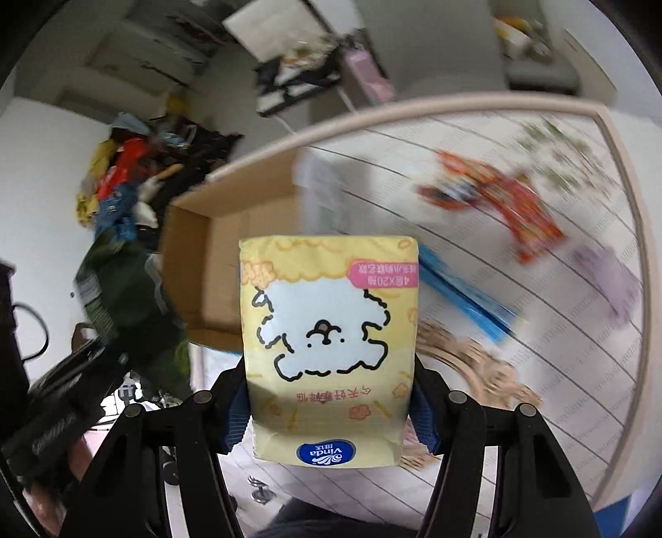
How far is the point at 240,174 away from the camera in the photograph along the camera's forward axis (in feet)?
1.119

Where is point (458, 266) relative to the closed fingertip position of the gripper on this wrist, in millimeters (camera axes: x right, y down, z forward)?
(153, -53, 151)

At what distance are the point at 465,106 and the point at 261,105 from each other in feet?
3.369

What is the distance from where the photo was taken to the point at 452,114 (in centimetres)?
29.2

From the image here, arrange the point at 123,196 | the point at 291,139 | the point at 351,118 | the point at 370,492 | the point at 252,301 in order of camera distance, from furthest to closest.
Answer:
the point at 123,196
the point at 291,139
the point at 351,118
the point at 370,492
the point at 252,301

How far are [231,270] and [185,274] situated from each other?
110 millimetres

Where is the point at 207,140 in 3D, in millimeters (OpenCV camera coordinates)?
(-919, -1049, 1546)

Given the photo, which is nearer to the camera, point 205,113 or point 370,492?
point 370,492

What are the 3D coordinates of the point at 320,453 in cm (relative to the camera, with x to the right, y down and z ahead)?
(-0.4, 7.1, 8.7)

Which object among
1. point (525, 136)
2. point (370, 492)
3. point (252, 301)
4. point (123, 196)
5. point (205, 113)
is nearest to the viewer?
point (252, 301)

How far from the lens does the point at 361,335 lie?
0.085m

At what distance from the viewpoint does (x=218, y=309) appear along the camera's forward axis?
0.458 meters

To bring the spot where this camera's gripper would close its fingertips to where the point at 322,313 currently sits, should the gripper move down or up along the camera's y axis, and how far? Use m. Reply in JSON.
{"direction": "up", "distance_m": 0.026}

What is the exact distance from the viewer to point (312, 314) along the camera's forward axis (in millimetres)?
84

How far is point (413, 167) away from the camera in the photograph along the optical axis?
31.8cm

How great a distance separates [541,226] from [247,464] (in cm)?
63.1

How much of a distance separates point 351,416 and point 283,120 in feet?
4.377

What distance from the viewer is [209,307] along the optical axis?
1.556ft

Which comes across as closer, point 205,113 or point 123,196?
point 123,196

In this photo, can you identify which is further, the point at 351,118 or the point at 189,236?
the point at 189,236

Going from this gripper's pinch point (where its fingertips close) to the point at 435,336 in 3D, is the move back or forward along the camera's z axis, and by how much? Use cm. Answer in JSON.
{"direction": "forward", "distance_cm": 15.5}

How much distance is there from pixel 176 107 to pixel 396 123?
370.7 cm

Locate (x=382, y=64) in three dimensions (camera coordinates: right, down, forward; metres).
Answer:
(0.159, -0.654, 0.557)

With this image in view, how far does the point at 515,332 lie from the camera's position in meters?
0.237

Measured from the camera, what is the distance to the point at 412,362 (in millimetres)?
88

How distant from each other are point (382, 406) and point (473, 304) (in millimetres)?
214

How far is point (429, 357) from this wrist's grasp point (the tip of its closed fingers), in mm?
204
